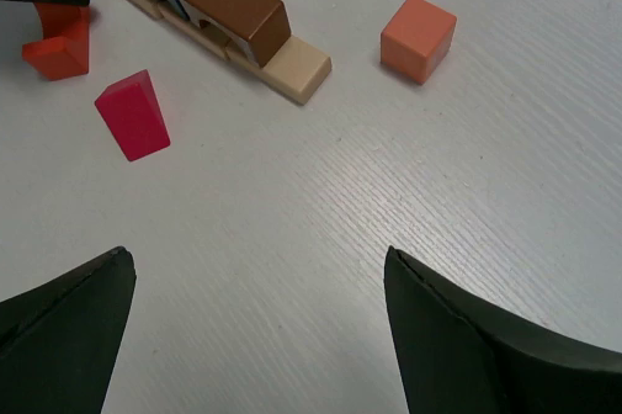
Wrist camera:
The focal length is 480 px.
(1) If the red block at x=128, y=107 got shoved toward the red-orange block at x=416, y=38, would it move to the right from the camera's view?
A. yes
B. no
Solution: A
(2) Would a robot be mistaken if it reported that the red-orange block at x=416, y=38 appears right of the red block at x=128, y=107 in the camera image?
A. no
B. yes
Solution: A
